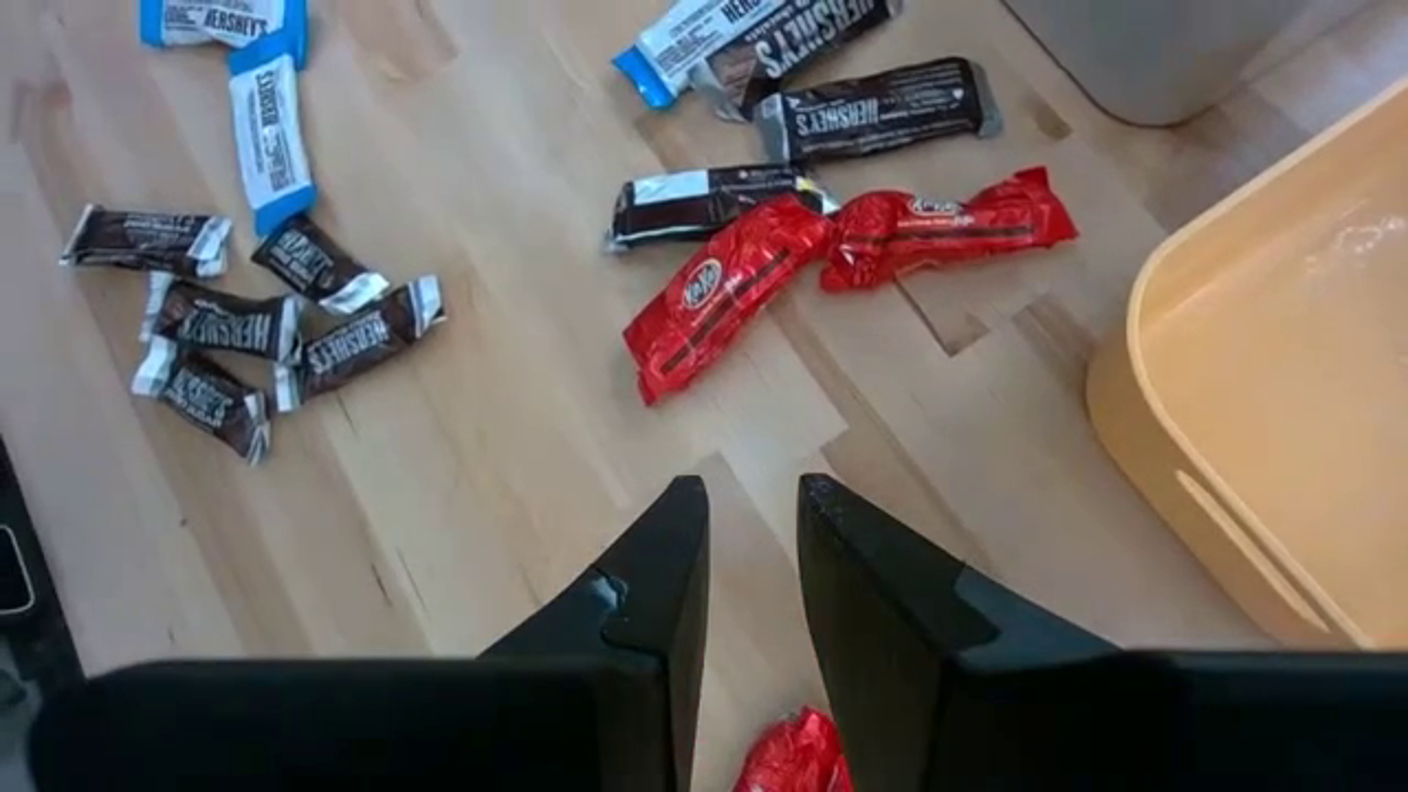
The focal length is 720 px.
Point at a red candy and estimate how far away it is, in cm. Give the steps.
Location: (903, 232)
Edge pixels: (835, 247), (1057, 198)
Size in pixels = sqrt((1057 - 835)**2 + (247 - 198)**2) = 227 px
Physical size ~ 7.4 cm
Distance from the camera = focal length * physical size / size in pixels = 720 * 7.4 / 227 = 23.5 cm
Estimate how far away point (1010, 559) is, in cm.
24.0
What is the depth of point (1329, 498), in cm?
22.4
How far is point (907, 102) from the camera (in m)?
0.267
